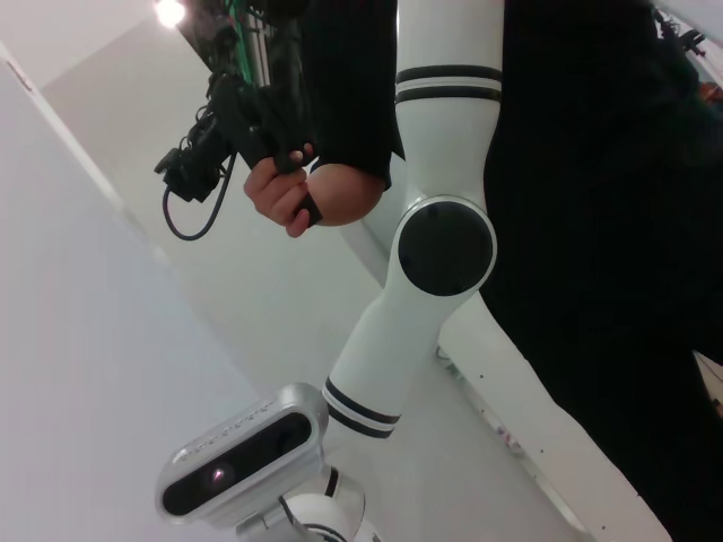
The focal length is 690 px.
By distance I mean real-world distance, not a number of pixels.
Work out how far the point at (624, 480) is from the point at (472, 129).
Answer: 1760 millimetres
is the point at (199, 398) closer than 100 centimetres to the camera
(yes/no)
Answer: Yes
